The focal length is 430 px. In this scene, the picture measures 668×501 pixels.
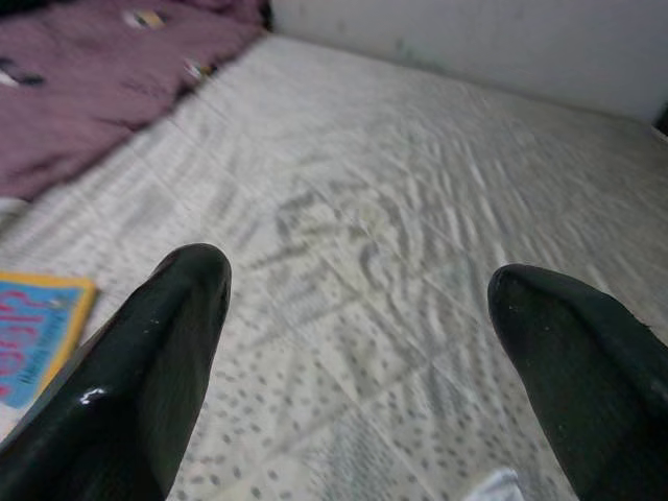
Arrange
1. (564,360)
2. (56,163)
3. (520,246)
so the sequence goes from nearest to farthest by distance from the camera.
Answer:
(564,360), (56,163), (520,246)

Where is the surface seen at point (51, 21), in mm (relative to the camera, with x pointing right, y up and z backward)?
(-597, 475, -886)

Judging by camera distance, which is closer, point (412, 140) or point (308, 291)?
point (308, 291)

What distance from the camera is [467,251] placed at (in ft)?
1.945

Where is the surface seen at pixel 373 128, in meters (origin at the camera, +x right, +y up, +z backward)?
(0.072, 0.244, -0.863)

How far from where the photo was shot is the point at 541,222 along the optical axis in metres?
0.702

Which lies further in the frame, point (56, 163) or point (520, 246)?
point (520, 246)

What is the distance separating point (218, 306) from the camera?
0.315ft

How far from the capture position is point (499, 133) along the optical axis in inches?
39.50

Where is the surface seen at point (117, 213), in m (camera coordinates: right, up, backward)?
(-0.267, 0.043, -0.513)

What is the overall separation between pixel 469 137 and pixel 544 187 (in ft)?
0.670

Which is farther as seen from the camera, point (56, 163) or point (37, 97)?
point (37, 97)

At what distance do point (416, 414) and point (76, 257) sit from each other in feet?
1.245

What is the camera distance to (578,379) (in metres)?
0.071

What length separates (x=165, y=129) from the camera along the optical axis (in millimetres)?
694

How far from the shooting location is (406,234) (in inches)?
23.45

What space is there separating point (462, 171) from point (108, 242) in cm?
60.1

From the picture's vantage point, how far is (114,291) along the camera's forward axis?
0.422 meters

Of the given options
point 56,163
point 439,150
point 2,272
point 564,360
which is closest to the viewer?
point 564,360

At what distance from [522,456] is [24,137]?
69.3 centimetres

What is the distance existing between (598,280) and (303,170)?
0.467 m

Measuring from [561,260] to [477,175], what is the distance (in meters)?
0.235

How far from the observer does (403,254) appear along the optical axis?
21.95 inches
